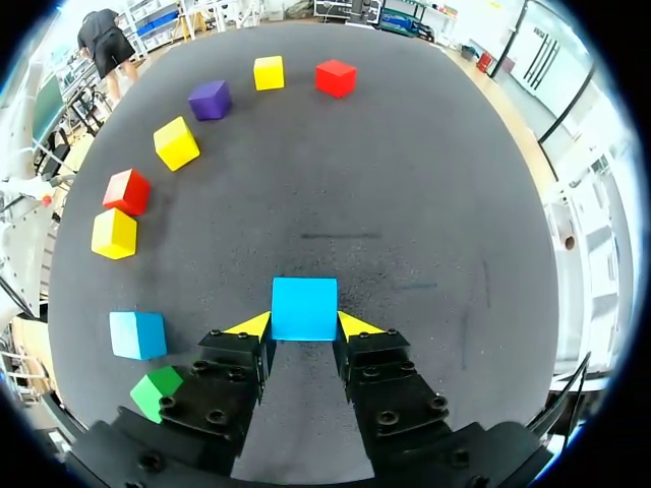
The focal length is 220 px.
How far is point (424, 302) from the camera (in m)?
0.127
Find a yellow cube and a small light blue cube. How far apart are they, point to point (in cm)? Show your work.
Yellow cube: at (175, 142), depth ≈ 13.5 cm
Small light blue cube: at (303, 302), depth ≈ 9.4 cm
Difference across the image ≈ 14.9 cm
Depth difference = 13.5 - 9.4 = 4.1 cm
Total distance = sqrt(difference across the image^2 + depth difference^2) = sqrt(14.9^2 + 4.1^2) = 15.5 cm
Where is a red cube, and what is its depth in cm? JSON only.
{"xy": [336, 76], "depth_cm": 16.5}
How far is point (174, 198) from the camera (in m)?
0.147
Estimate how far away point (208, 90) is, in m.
0.151
